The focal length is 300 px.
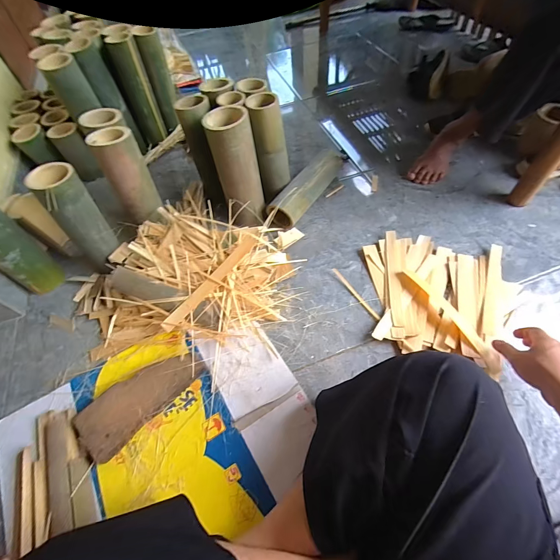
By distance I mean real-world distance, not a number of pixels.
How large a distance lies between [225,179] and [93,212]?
0.995ft

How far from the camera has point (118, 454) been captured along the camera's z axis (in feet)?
1.817

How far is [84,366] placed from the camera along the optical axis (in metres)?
0.656

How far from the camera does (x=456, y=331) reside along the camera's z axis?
60.7 cm

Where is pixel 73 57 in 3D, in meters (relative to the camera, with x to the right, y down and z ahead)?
(-0.545, -0.590, 0.801)

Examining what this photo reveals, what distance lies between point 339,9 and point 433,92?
3.224ft

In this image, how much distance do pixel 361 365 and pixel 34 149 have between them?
1.103m

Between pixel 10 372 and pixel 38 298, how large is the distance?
0.188 metres

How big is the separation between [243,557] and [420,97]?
146.3 centimetres

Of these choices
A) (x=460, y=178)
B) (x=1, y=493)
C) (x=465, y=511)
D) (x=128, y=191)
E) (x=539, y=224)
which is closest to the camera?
(x=465, y=511)

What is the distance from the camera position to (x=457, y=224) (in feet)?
2.632

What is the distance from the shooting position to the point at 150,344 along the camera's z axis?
0.671 metres

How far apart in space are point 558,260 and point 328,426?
2.333ft

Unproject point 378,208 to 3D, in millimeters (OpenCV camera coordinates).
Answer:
(280, -202, 861)

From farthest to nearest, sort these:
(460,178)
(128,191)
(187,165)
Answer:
(187,165)
(460,178)
(128,191)

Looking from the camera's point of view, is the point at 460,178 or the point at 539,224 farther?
the point at 460,178

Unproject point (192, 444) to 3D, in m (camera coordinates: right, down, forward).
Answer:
(-0.161, 0.302, 0.554)

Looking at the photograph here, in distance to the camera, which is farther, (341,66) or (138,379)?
(341,66)

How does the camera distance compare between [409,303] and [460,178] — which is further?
[460,178]

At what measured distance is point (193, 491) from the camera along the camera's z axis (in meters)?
0.513

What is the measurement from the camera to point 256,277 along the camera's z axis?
68.8cm

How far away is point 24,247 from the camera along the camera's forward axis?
2.227 feet

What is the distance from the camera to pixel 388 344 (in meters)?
0.638
